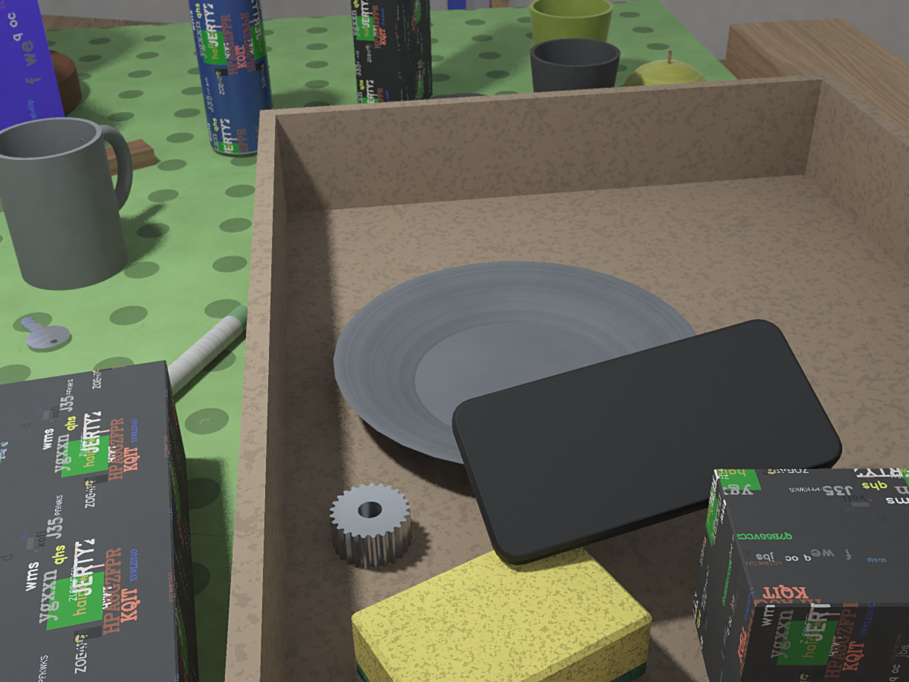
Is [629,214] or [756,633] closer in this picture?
[756,633]

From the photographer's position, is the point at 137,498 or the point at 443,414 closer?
the point at 137,498

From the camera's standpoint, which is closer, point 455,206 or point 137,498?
point 137,498

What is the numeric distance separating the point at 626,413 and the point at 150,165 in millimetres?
521

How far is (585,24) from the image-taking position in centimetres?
85.0

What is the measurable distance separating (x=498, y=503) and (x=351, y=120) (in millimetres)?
374

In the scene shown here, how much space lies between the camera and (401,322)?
1.919 feet

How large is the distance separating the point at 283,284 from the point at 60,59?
17.86 inches

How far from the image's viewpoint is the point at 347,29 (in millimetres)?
1106

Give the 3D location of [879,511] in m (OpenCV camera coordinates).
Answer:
(0.146, 0.058, 0.359)

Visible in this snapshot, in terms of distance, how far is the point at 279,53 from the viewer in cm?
104.1

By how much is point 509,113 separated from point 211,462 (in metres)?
0.34

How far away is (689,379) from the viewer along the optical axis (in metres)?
0.43

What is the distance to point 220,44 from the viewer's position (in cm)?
77.3

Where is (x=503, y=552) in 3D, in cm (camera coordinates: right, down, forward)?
(1.9, 8.0, 39.7)

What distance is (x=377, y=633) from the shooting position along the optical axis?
1.231 ft

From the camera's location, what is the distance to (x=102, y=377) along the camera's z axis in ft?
1.54
